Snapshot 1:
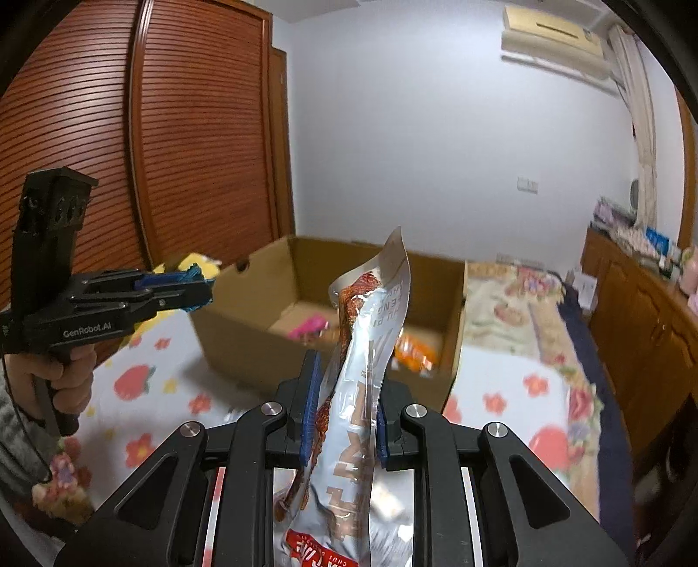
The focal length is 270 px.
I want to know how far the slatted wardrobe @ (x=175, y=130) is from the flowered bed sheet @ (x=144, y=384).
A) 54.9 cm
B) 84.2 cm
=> B
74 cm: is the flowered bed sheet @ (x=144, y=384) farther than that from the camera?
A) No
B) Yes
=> A
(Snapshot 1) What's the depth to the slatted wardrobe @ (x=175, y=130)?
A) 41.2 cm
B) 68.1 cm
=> B
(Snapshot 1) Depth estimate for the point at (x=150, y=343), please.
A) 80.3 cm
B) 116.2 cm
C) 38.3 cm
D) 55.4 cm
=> C
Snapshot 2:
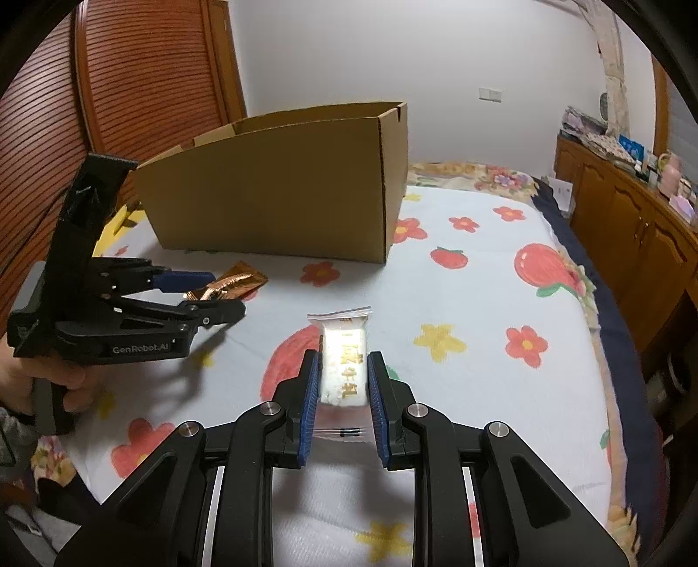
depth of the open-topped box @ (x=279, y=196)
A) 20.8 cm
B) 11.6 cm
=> A
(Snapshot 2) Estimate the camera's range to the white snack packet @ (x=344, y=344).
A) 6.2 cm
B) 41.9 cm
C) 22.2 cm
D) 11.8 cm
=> D
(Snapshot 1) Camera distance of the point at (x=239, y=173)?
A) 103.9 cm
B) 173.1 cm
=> A
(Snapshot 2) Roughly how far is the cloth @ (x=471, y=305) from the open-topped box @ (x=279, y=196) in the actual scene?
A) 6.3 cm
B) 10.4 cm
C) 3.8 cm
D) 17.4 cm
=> D
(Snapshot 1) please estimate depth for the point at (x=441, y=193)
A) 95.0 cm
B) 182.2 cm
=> B
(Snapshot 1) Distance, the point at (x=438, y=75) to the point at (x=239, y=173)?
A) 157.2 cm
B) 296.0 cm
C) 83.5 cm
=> A
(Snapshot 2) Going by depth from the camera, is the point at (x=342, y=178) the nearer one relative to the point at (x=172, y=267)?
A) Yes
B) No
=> A
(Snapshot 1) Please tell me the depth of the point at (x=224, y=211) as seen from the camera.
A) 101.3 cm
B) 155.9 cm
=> A
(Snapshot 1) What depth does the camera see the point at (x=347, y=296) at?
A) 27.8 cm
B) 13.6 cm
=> B
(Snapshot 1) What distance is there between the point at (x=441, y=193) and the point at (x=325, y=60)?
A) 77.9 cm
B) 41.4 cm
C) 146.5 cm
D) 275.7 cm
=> C
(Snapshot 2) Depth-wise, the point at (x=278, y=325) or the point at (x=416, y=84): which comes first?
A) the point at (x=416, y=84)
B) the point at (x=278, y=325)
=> B
